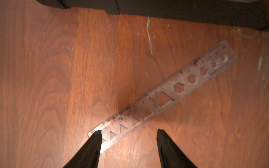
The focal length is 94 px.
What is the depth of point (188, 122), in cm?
12.4
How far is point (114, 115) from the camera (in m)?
0.126
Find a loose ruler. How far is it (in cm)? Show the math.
Position in the image: (138, 108)
Opposite edges: (156, 86), (169, 106)
Size in pixels = √((169 - 156)² + (106 - 86)²) = 24 px
Actual size ≈ 3.1 cm
Depth = focal length × actual size / size in pixels = 94 × 3.1 / 24 = 12.1 cm
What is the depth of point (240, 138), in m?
0.123
